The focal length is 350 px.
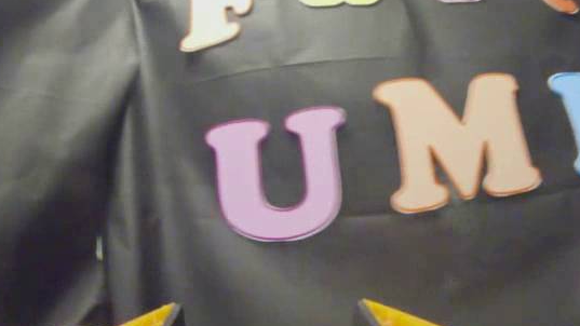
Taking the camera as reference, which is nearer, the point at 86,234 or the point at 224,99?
the point at 86,234

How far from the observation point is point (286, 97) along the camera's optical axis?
77.3cm

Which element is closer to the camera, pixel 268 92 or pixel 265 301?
pixel 265 301

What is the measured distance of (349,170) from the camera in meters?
0.689

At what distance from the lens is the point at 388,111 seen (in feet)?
2.370

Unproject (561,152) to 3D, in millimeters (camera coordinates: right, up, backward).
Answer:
(630, 17, -620)

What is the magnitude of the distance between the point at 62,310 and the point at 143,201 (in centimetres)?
33.7

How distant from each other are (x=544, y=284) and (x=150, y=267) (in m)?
0.834

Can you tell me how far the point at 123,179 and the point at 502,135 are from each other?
0.864 m

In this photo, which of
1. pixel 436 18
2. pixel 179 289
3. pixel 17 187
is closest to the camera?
pixel 17 187

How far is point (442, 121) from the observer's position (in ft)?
2.268

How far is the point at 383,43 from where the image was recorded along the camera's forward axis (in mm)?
790

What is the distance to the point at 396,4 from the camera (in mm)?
839

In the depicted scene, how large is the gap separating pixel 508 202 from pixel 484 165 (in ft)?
0.340

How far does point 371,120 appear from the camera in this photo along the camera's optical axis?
72.2cm

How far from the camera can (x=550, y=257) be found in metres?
0.551

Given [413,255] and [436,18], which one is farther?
[436,18]

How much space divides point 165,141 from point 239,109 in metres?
0.196

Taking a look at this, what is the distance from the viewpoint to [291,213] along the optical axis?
673 millimetres

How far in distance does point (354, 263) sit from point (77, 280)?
1.802 feet

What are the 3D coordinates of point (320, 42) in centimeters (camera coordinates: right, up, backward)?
(7.8, 34.3, -82.0)

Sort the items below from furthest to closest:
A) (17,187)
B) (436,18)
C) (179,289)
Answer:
(436,18) → (179,289) → (17,187)

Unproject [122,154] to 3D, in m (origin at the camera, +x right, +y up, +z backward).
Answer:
(-0.406, 0.019, -0.778)
